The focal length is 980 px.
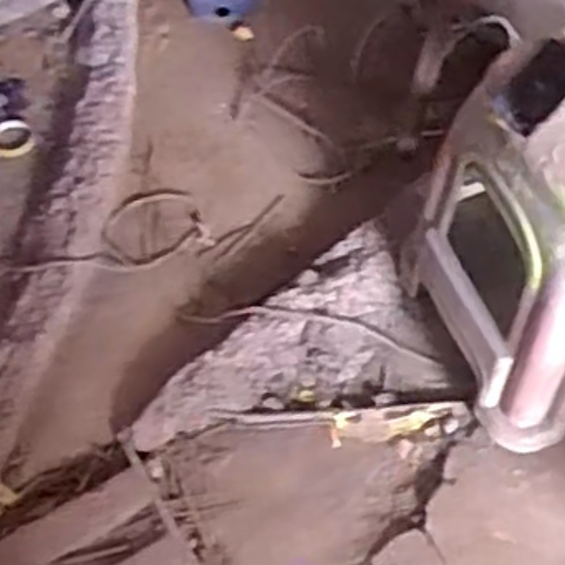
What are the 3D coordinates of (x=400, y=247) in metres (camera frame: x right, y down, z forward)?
(0.189, -0.056, 1.559)

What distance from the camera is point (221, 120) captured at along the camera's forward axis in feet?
6.069

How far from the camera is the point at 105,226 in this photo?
1.682 m

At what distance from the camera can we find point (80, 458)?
1.493 m

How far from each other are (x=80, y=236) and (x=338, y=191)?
0.450m

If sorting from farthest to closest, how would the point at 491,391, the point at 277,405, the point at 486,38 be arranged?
1. the point at 486,38
2. the point at 277,405
3. the point at 491,391

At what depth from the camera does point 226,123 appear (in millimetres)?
1842

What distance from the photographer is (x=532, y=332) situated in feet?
3.914

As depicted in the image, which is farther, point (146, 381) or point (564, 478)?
point (146, 381)

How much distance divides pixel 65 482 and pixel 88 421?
97 millimetres

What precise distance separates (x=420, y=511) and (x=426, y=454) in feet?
0.311

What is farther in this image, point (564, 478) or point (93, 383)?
point (93, 383)

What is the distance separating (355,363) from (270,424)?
161 mm

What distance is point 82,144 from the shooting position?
1.751 metres

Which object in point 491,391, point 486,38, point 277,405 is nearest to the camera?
point 491,391

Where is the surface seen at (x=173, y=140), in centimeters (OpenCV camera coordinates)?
(-20.3, -26.7, 183.9)

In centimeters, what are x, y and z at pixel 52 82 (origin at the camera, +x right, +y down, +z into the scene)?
(-44.0, -38.5, 189.7)

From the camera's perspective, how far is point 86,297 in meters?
1.609

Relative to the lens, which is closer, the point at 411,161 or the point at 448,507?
the point at 448,507

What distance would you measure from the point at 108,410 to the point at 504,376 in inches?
23.84

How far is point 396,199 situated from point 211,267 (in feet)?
1.093

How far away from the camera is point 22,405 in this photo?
1539mm

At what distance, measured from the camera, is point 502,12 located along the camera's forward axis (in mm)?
1677
